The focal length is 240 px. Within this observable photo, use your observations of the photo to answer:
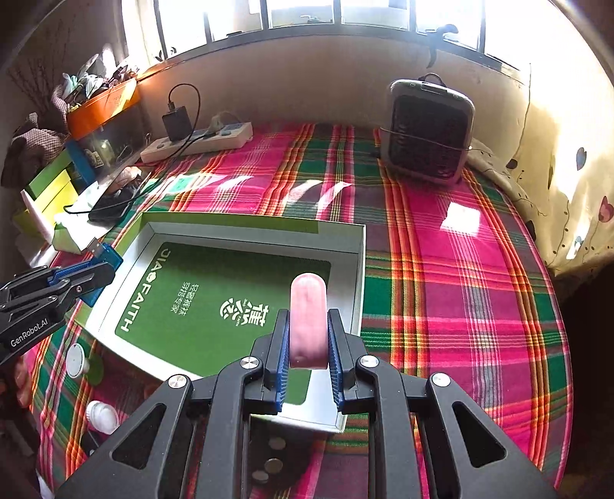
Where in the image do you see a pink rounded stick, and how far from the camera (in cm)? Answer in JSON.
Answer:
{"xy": [307, 319], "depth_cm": 11.0}

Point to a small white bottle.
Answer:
[102, 417]

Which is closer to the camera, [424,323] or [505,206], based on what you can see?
[424,323]

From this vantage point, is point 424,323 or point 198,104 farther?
point 198,104

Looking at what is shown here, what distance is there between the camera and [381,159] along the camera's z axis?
0.323 metres

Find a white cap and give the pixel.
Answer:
(75, 361)

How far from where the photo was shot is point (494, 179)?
28.4 cm

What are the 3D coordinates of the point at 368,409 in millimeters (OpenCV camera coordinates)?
(22, 52, 66)

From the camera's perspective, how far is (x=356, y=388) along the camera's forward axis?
0.071 meters

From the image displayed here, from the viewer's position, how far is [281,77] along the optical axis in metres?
0.369

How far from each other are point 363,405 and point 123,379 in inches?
7.92

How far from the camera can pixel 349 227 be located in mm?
184

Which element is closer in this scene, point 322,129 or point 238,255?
point 238,255

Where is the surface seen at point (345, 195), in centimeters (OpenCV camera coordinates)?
(4.7, -7.2, 26.4)

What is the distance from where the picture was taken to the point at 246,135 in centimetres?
39.1

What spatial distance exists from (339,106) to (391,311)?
1.333 ft

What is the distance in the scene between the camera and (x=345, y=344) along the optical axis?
0.090 metres

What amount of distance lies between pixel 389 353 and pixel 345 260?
87 millimetres

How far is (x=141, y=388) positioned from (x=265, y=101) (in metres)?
0.520

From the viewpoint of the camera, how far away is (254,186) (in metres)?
0.284
